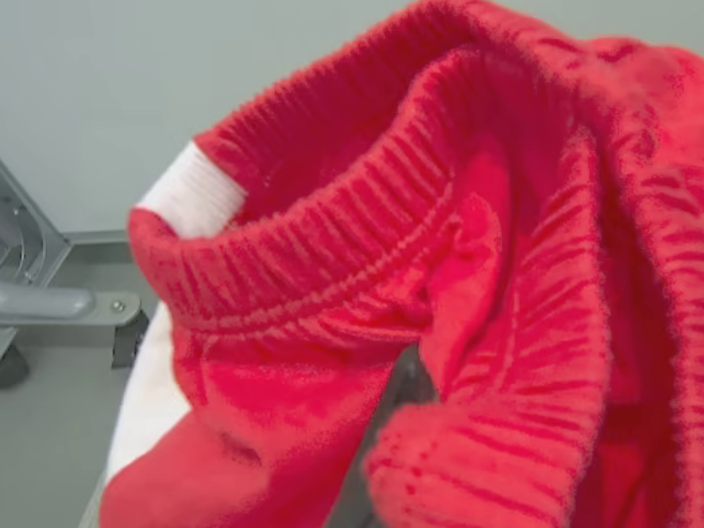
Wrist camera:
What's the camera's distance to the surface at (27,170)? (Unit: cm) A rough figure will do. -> Around 86 cm.
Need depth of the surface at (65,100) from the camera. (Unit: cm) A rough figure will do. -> Around 76 cm.
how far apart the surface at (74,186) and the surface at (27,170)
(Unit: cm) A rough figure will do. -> Around 6 cm.
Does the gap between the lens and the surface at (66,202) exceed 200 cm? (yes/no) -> No.
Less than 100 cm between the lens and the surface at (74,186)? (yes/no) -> Yes.
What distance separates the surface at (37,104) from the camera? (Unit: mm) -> Around 775 mm.
